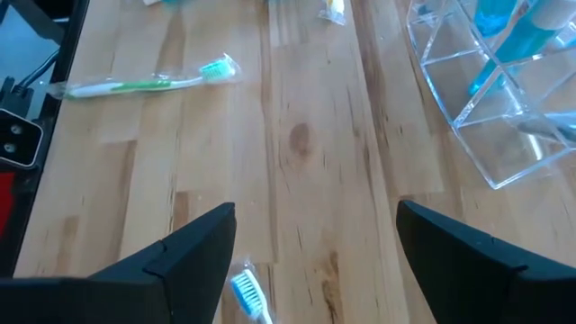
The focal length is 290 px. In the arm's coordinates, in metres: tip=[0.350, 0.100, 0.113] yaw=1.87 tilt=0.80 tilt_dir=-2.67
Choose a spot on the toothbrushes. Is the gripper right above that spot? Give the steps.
Toothbrushes: at (144, 83)
Going straight down, the gripper lands at: (336, 251)
Offset right in the picture ≈ -0.182 m
Offset up in the picture ≈ 0.163 m
Picture right, in the arm's axes = (cos(yaw), sin(yaw)) = (cos(1.87), sin(1.87)) = (-0.295, 0.956)
Picture up, in the arm's axes = (-sin(yaw), cos(yaw)) = (-0.956, -0.295)
Move = offset right × picture right + offset up × picture up = -0.182 × (-0.295, 0.956) + 0.163 × (-0.956, -0.295) = (-0.102, -0.222) m
Target = tip + move = (0.350, 0.100) + (-0.102, -0.222) = (0.248, -0.122) m
Length of the move = √((-0.102)² + (-0.222)²) = 0.244 m
Lined up (within 0.02 m)? 0.244 ≥ 0.02, so no
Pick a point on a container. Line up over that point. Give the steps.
Container: at (504, 99)
Going straight down, the gripper lands at: (336, 251)
Offset right in the picture ≈ 0.149 m
Offset up in the picture ≈ 0.121 m
Picture right, in the arm's axes = (cos(yaw), sin(yaw)) = (cos(1.87), sin(1.87)) = (-0.295, 0.956)
Picture up, in the arm's axes = (-sin(yaw), cos(yaw)) = (-0.956, -0.295)
Move = offset right × picture right + offset up × picture up = 0.149 × (-0.295, 0.956) + 0.121 × (-0.956, -0.295) = (-0.160, 0.107) m
Target = tip + move = (0.350, 0.100) + (-0.160, 0.107) = (0.190, 0.207) m
Length of the move = √((-0.160)² + 0.107²) = 0.192 m
Already lined up (within 0.02 m)? 0.192 ≥ 0.02, so no
